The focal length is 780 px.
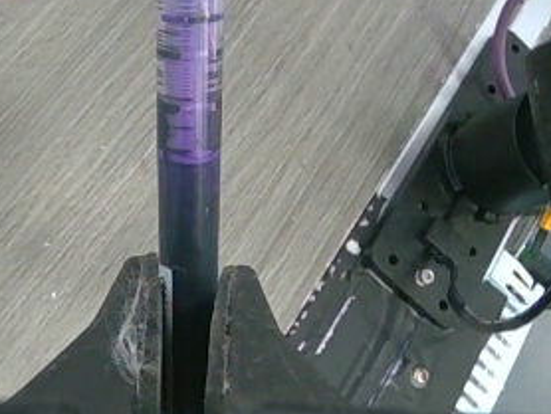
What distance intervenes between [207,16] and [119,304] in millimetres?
43

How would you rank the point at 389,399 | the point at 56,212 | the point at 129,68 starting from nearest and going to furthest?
the point at 56,212 → the point at 129,68 → the point at 389,399

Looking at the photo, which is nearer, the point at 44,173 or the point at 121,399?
the point at 121,399

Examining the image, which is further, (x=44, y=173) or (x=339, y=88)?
(x=339, y=88)

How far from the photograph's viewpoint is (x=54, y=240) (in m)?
0.358

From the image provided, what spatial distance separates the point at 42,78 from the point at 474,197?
24.8 cm

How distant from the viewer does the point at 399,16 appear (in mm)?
491

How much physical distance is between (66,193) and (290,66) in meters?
0.152

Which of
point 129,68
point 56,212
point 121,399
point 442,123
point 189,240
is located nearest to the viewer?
point 121,399

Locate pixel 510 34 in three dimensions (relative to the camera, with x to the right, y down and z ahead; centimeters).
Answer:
(15.1, -11.2, 52.0)

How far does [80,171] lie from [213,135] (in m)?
0.270

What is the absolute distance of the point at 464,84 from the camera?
504 millimetres

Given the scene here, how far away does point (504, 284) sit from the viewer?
1.594 feet

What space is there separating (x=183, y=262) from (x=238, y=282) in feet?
0.034

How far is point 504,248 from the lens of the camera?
494 millimetres

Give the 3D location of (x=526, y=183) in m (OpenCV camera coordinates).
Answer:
(0.131, -0.013, 0.425)

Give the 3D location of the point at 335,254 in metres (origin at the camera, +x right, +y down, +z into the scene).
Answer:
(0.032, 0.026, 0.434)

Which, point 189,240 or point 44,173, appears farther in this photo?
point 44,173

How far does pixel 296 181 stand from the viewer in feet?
1.408

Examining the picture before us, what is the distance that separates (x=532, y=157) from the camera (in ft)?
1.371

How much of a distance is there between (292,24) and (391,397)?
21.5cm

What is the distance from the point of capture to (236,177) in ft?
1.353

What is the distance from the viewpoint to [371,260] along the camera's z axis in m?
0.435
